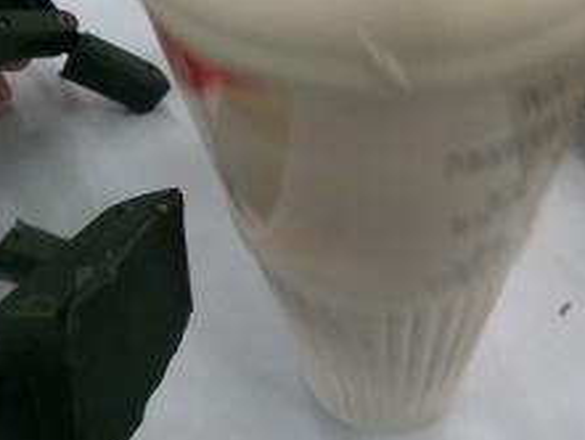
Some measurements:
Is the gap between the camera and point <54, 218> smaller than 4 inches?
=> No.
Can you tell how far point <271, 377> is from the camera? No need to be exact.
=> About 20 centimeters.
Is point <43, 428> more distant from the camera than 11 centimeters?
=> No.
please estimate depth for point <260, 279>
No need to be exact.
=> 22 centimeters or so.
